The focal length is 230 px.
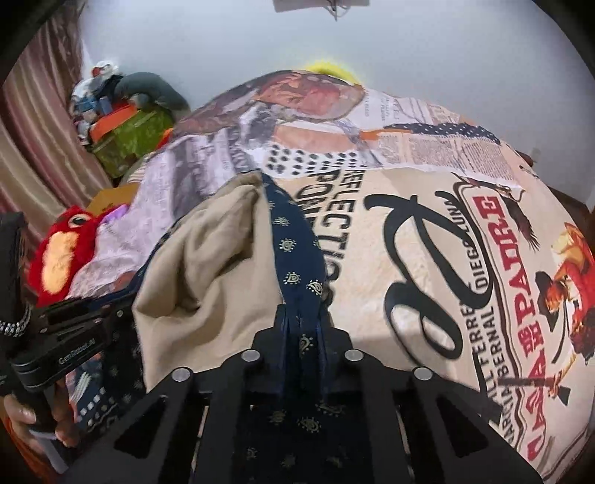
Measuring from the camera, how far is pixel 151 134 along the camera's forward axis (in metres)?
1.039

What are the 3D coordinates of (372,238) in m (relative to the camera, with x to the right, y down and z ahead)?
(0.052, -0.009, 0.158)

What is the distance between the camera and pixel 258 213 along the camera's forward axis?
0.171 meters

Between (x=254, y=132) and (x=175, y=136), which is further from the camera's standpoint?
(x=175, y=136)

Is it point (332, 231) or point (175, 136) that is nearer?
point (332, 231)

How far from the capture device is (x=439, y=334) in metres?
0.111

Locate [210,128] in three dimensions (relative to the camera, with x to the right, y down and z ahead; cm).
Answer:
(-15.9, -21.7, 34.1)

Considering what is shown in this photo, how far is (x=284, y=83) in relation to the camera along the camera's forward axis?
0.337 metres

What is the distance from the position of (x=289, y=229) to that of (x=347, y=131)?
0.722 feet

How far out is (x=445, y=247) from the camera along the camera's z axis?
0.469 feet

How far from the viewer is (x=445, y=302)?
0.400ft

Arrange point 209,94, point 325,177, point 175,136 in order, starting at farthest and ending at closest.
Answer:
point 209,94
point 175,136
point 325,177

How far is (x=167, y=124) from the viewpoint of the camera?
45.06 inches

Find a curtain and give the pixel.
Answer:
(34, 123)

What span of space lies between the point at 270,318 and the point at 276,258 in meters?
0.036

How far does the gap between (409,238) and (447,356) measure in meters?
0.087

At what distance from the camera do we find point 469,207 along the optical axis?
16.0 centimetres

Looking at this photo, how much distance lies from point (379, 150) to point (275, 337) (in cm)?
26.8

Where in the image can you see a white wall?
(260, 41)
